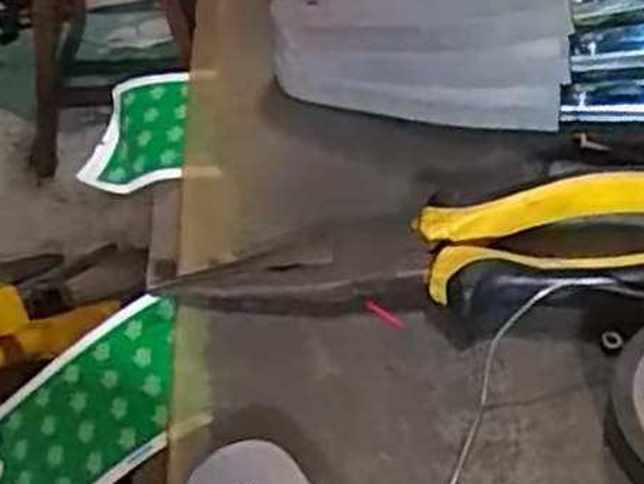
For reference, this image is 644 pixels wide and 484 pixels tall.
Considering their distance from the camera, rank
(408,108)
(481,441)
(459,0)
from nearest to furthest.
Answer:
(481,441) → (459,0) → (408,108)

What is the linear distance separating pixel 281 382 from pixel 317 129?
11.8cm

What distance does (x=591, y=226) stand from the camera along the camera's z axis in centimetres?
35.5

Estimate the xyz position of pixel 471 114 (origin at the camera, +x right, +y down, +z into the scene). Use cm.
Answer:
(5.8, -5.0, 38.0)

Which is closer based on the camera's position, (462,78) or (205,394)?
(205,394)

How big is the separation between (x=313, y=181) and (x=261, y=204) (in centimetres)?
2.2

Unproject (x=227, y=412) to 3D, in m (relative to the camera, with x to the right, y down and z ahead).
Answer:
(-0.029, 0.053, 0.312)

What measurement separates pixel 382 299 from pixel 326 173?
64mm

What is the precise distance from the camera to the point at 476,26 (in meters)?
0.34

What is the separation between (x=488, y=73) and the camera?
36.2 cm

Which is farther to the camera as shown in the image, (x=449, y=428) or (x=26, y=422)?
(x=26, y=422)

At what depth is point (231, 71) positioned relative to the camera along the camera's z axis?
42.2cm

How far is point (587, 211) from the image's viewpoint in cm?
34.4

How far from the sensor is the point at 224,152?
38.8 centimetres

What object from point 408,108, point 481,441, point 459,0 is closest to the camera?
point 481,441

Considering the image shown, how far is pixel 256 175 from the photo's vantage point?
1.238ft

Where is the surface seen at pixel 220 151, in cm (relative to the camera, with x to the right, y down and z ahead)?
(-3.9, -3.5, 39.0)

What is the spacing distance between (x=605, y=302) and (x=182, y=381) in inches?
5.60

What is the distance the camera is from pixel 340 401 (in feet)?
1.03

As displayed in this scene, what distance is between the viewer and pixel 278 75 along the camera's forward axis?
0.40m

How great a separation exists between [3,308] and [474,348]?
2.370 feet

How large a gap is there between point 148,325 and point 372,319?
0.08 m

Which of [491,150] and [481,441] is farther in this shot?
[491,150]
